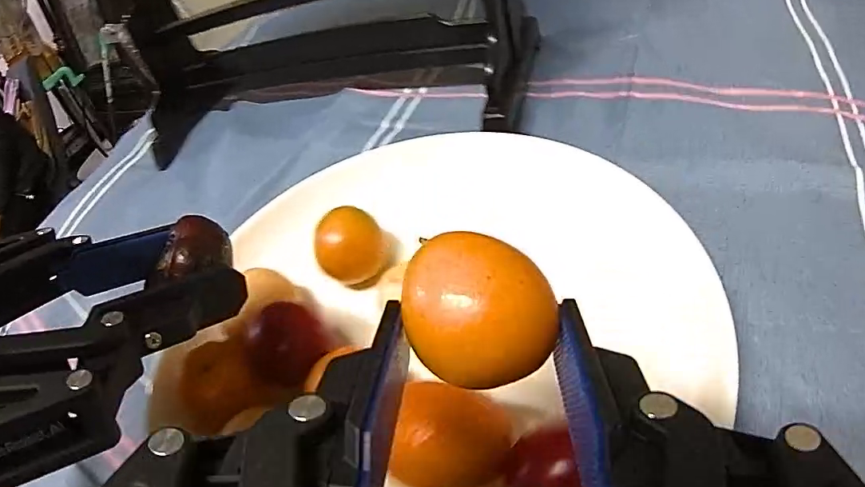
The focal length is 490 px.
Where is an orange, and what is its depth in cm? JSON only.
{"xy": [480, 307], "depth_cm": 9.9}
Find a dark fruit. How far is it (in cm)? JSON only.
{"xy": [196, 255], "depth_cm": 13.9}
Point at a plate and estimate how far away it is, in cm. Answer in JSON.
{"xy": [651, 244], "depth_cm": 19.5}
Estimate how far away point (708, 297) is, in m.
0.165
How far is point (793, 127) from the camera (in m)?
0.237
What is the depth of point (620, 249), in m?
0.205
